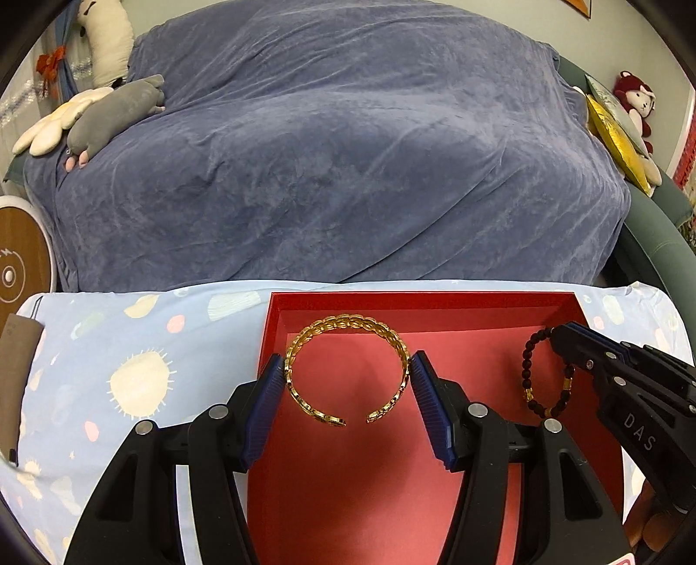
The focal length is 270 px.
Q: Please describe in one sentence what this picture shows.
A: A gripper holds an open gold bangle above a red box on a pale blue patterned cloth, while a second gripper holds a dark beaded bracelet, with a sofa under a blue-grey cover in the background.
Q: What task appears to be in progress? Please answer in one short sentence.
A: Jewellery is being placed into or taken out of a red box with grippers.
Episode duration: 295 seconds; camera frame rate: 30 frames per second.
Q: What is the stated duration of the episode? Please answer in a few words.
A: 295 seconds
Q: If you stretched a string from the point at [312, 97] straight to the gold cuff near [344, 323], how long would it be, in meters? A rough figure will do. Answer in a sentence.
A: From the point at [312, 97] to the gold cuff near [344, 323] it is 0.71 m.
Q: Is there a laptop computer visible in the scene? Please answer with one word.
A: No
